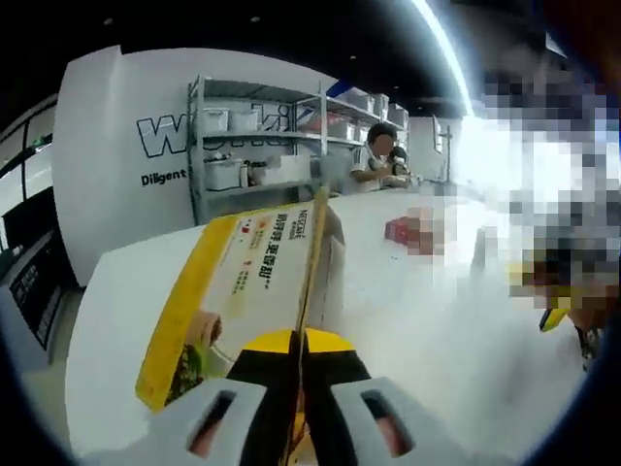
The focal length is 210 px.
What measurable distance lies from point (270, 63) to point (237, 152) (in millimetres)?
1439

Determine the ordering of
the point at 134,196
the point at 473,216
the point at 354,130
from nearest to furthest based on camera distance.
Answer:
the point at 473,216 → the point at 134,196 → the point at 354,130

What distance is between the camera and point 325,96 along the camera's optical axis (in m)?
2.08

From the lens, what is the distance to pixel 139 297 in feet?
1.04

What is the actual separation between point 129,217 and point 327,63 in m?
3.42

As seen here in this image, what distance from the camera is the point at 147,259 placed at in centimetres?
47.5

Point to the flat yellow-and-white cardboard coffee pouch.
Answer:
[253,292]

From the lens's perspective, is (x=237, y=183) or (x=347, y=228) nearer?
(x=347, y=228)

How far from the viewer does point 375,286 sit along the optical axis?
0.38 meters

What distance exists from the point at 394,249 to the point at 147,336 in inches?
23.42

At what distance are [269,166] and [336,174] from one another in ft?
2.57

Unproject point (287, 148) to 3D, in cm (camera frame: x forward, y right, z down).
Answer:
(263.8, -24.7, -120.1)

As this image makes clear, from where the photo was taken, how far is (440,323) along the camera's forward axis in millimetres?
264

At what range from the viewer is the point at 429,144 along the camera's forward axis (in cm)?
380.8

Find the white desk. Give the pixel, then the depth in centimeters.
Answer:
(427,320), 27.5 centimeters

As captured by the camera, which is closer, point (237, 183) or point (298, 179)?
point (237, 183)

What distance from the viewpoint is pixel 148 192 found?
1.61 m

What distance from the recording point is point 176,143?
167.9 centimetres

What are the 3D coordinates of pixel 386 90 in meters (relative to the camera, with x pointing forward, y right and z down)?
(3.270, 1.706, -3.042)
